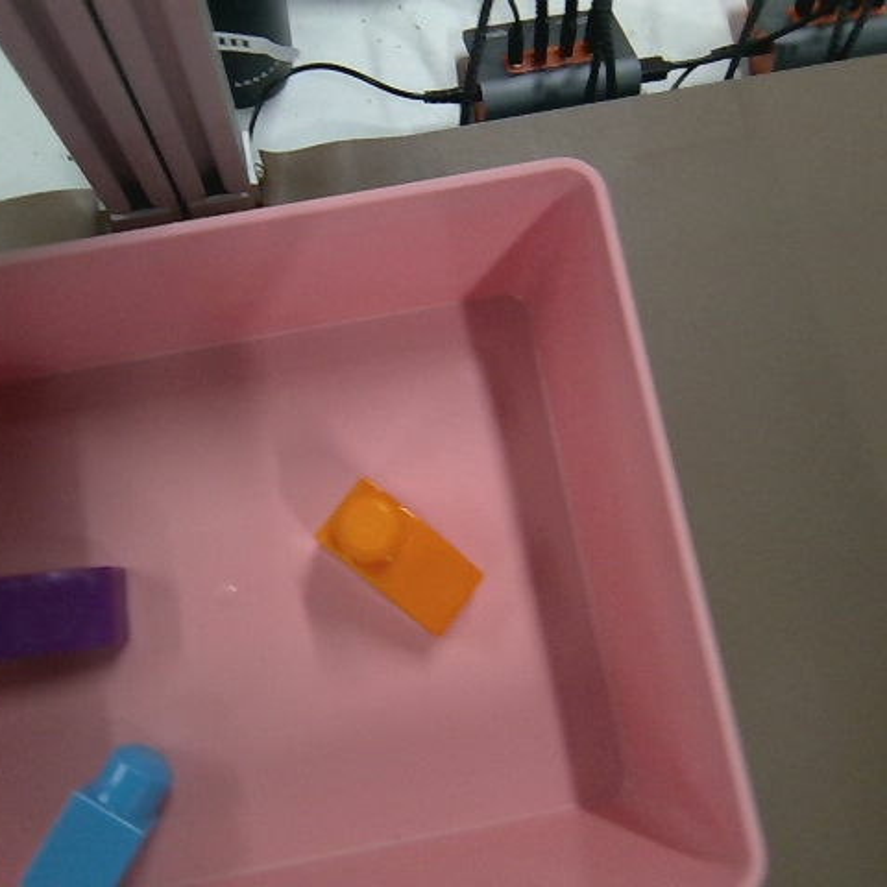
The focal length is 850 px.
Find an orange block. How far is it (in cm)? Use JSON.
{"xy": [383, 544], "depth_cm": 31.0}
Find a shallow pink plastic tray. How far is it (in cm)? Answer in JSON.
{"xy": [157, 401], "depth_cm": 37.9}
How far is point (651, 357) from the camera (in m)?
0.385
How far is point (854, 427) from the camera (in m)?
0.381
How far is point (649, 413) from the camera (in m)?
0.276
